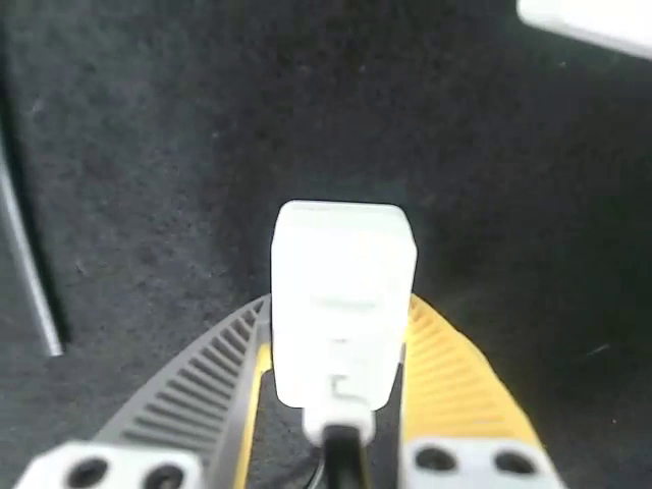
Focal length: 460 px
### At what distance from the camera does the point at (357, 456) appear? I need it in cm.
Approx. 8.3 centimetres

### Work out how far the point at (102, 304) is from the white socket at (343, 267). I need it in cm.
Approx. 6.6 centimetres

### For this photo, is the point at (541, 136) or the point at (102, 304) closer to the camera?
The point at (541, 136)

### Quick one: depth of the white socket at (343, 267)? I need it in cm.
Approx. 9.5 centimetres

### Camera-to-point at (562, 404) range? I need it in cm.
Approx. 13.8 centimetres

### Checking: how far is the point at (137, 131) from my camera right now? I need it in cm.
Approx. 9.7 centimetres

